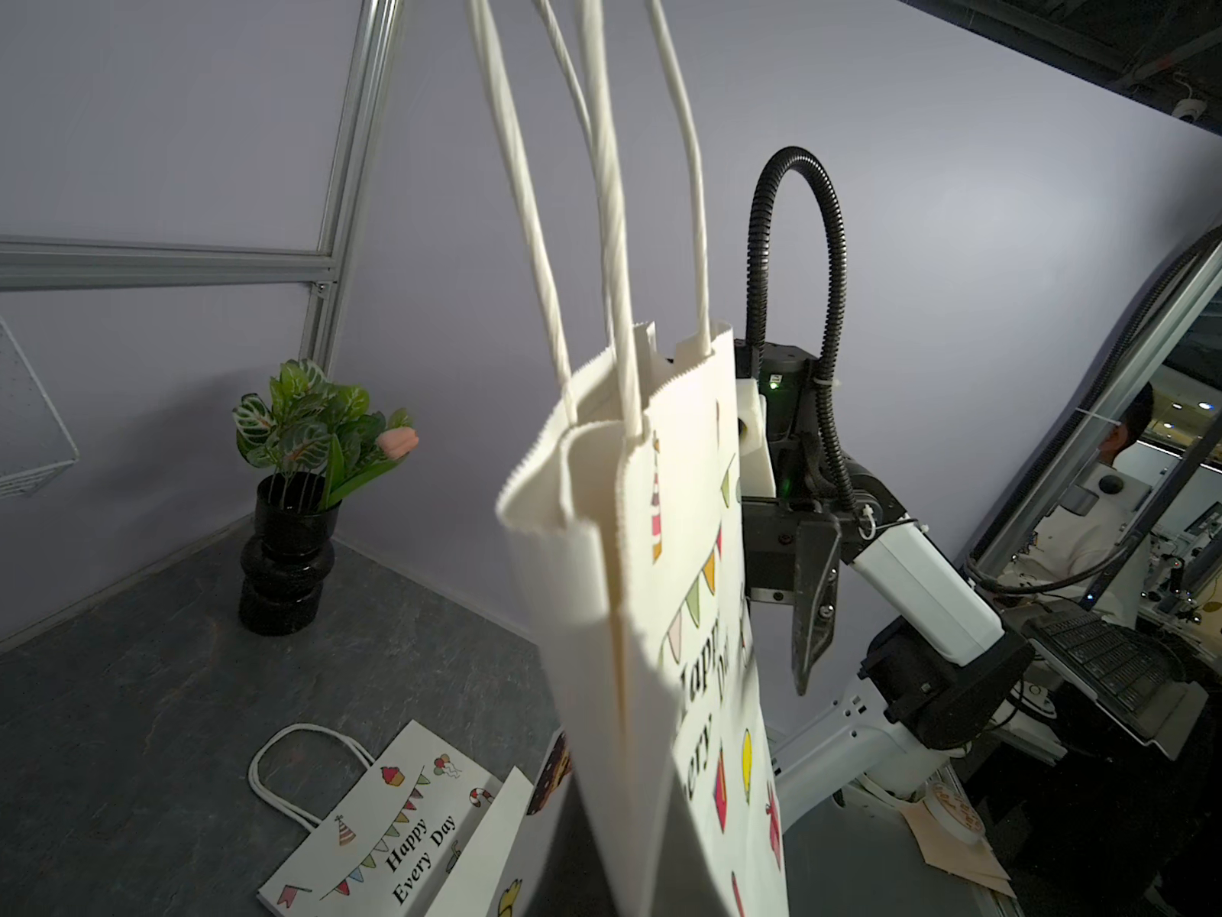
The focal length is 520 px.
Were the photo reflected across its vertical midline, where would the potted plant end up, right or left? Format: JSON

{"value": "right"}

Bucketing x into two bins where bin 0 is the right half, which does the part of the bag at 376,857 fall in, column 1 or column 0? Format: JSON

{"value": "column 1"}

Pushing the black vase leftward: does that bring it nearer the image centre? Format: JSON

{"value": "no"}

